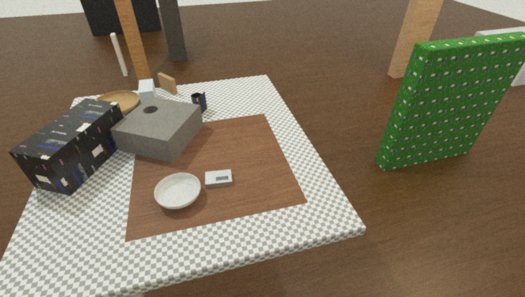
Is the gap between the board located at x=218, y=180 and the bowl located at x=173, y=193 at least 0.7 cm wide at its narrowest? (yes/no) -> Yes.
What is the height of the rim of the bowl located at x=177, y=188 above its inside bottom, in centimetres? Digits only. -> 2.2
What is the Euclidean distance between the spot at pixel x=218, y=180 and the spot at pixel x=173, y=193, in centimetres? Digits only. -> 11.3
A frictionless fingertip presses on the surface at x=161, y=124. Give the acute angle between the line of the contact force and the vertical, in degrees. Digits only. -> 0
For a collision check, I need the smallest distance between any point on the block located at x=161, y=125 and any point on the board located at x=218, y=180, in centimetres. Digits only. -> 10.7
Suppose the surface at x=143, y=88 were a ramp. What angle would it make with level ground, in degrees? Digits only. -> 0
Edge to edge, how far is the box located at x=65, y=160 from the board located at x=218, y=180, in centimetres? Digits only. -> 28.8
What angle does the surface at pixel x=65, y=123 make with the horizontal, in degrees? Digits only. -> 0
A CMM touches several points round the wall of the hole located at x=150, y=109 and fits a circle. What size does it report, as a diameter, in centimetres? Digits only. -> 4.3
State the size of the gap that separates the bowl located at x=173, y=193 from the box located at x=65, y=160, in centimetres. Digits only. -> 20.2
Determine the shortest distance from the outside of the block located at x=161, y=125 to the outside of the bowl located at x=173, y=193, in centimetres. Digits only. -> 7.5
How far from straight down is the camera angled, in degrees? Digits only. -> 50
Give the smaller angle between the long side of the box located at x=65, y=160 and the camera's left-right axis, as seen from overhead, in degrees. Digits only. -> 76
